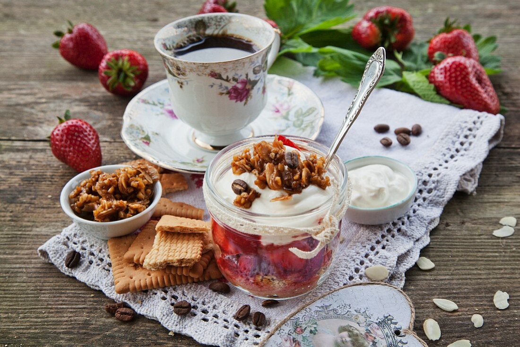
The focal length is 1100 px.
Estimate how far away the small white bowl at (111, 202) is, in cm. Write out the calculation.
Edge pixels: (59, 197), (161, 197)
Physical size ≈ 6.0 cm
Size in the image = 161 - 59 = 102 px
Depth = focal length * physical size / size in the image = 1100 * 6.0 / 102 = 64.7 cm
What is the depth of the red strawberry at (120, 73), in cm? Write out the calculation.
Edge pixels: (98, 73), (148, 73)
Physical size ≈ 3.6 cm
Size in the image = 148 - 98 = 50 px
Depth = focal length * physical size / size in the image = 1100 * 3.6 / 50 = 79.2 cm
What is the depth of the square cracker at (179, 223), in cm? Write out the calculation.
Edge pixels: (157, 222), (210, 226)
Physical size ≈ 3.1 cm
Size in the image = sqrt((210 - 157)^2 + (226 - 222)^2) = 53 px
Depth = focal length * physical size / size in the image = 1100 * 3.1 / 53 = 64.3 cm
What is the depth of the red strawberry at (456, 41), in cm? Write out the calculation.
Edge pixels: (427, 51), (478, 51)
Physical size ≈ 3.7 cm
Size in the image = 478 - 427 = 51 px
Depth = focal length * physical size / size in the image = 1100 * 3.7 / 51 = 79.8 cm
